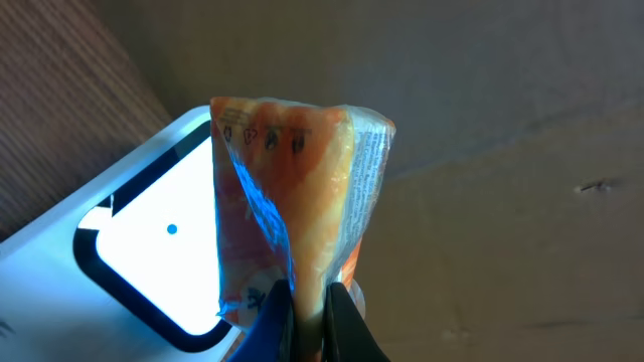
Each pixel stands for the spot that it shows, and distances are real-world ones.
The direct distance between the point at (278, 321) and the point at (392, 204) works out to 162 mm.
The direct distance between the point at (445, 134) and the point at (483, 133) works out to 20 mm.
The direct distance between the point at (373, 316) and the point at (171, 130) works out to 221 mm.
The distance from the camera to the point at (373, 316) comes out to 272 mm.
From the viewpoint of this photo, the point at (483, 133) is 180 mm away.
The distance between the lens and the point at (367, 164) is 76 mm.
